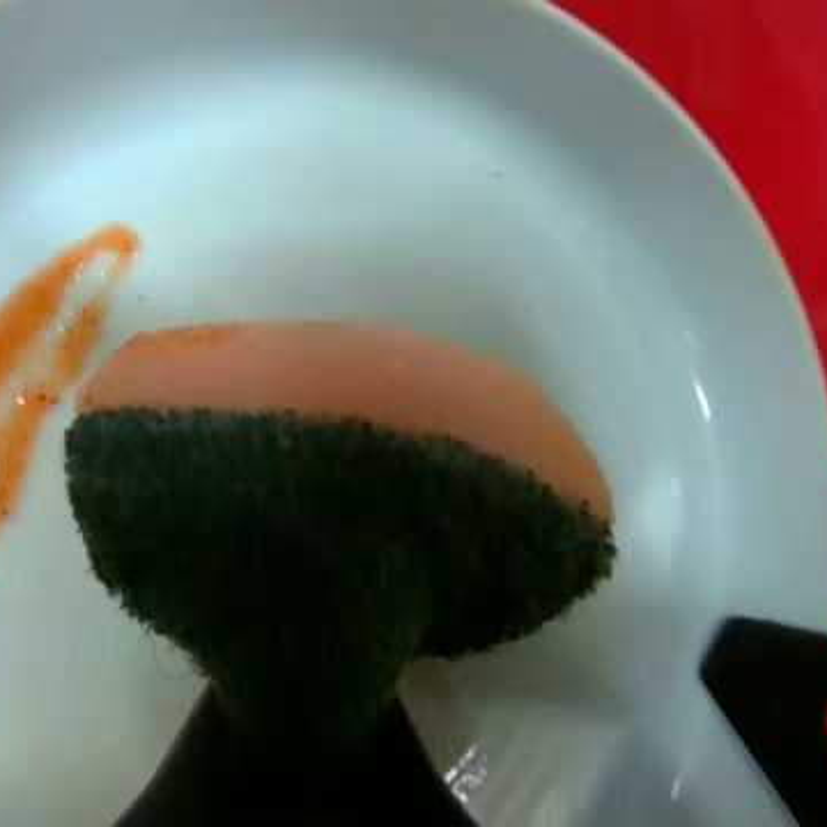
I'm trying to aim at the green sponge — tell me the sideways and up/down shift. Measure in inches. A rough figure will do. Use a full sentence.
Along its own axes, the gripper should go toward the green sponge by 0 in to the left and 1 in up.

